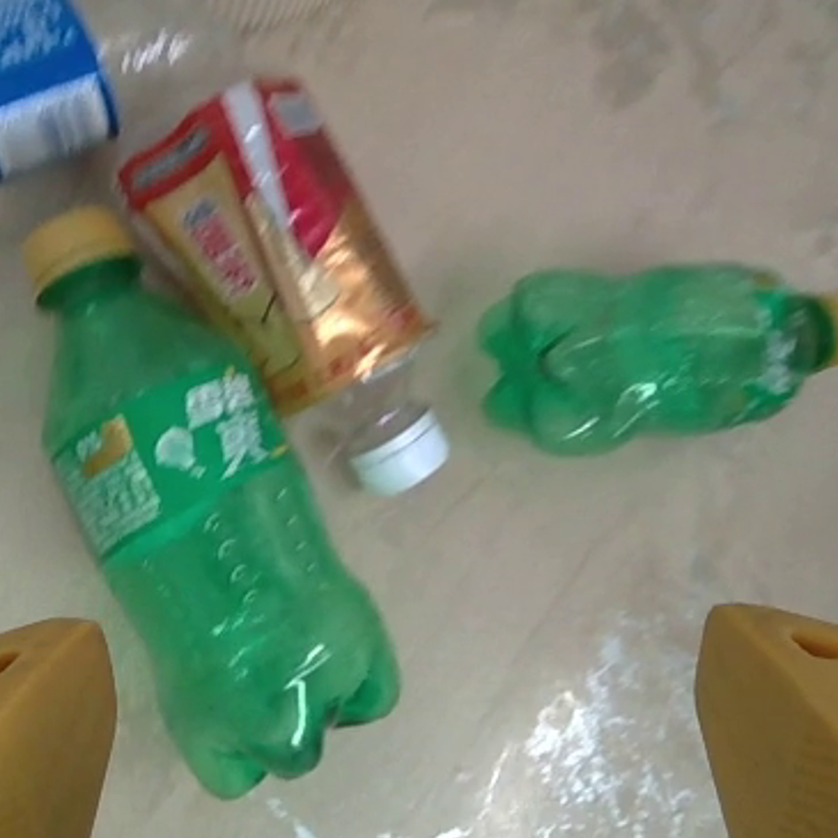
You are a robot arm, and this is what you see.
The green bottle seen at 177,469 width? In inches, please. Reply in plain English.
The real-world width of the green bottle seen at 177,469 is close to 2.2 inches.
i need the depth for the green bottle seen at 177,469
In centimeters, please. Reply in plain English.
The range from the camera to the green bottle seen at 177,469 is 22.0 centimeters.
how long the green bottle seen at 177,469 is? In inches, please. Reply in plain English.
The estimated length of the green bottle seen at 177,469 is 6.3 inches.
